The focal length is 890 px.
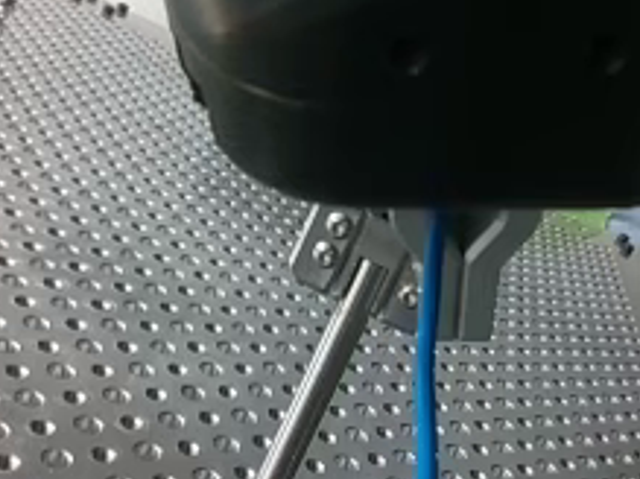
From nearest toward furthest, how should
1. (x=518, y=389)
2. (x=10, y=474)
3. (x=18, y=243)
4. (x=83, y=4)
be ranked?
1. (x=10, y=474)
2. (x=18, y=243)
3. (x=518, y=389)
4. (x=83, y=4)

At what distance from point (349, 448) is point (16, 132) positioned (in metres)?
0.262

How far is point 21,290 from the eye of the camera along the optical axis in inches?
13.32

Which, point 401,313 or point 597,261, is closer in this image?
point 401,313

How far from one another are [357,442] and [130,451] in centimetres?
8.8

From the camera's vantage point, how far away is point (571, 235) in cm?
73.6

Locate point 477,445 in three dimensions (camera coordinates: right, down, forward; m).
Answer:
(0.065, 0.085, 0.359)

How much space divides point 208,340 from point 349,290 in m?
0.180

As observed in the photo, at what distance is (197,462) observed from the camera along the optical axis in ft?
0.928

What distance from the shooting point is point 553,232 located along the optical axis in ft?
2.361

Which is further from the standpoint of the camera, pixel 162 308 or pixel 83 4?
pixel 83 4

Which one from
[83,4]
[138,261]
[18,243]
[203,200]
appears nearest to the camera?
[18,243]

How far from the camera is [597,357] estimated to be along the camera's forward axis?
0.499m

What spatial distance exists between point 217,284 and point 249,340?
4.4cm

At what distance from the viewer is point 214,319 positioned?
1.220ft

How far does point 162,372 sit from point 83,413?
0.137ft

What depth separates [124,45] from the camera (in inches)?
28.59

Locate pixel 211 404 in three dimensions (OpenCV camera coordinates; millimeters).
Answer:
(-38, 58, 315)

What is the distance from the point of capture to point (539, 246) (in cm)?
66.6

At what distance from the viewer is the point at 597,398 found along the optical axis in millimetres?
447

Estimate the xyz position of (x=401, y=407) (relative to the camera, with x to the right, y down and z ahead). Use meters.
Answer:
(0.034, 0.070, 0.363)

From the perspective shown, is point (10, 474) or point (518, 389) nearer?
point (10, 474)

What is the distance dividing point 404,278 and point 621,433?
0.939 feet
